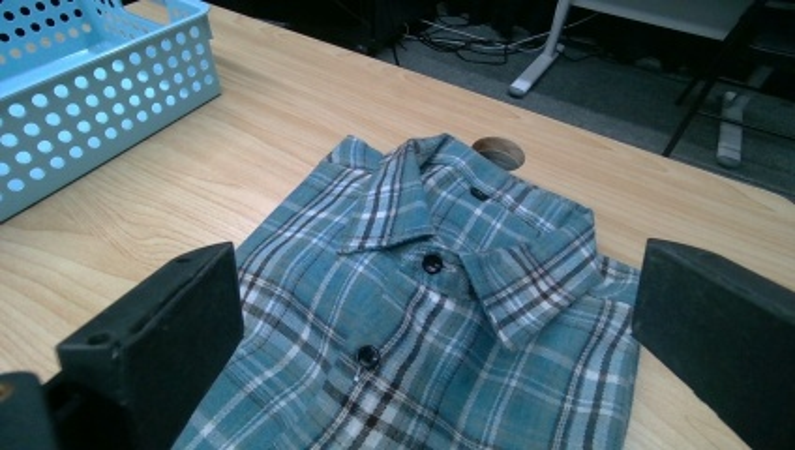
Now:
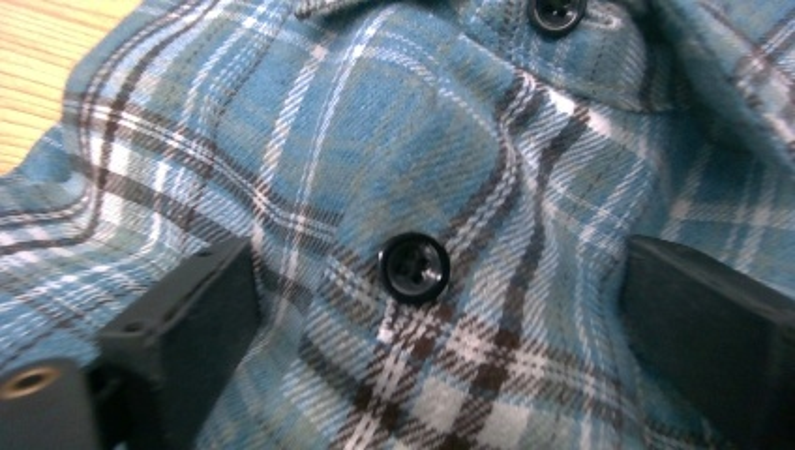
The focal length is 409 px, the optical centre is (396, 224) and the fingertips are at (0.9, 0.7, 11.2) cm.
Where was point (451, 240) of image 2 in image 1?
[381, 349]
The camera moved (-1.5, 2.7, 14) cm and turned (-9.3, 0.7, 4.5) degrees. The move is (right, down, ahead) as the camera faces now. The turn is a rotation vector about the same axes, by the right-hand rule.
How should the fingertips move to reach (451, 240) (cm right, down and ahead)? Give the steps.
In image 1: (381, 349)
Lens distortion: small
With the camera's turn undone = (381, 349) rotated by (9.3, -0.7, -4.5) degrees = (384, 280)
Parallax in x = 384 − 451 = -67 px
Pixels from centre = 384 − 396 = -12 px
Depth = (focal length × move right − pixels from centre × move ahead) ÷ parallax = (409 × (-1.5) − (-12) × 14) ÷ (-67) = (-613.5 − (-168)) ÷ (-67) = -445.5 ÷ (-67) = 6.6 cm
Right of the camera = (x − centre x) × depth ÷ focal length = (451 − 396) × 6.6 ÷ 409 = 0.9 cm
Down from the camera = (y − centre y) × depth ÷ focal length = (240 − 224) × 6.6 ÷ 409 = 0.3 cm
From the fingertips = (right, down, depth) − fingertips = (0.9, 0.3, 6.6) − (0.9, 0.7, 11.2) = (0.0, -0.4, -4.6) cm
If I closed now, would that point be between the fingertips? maybe
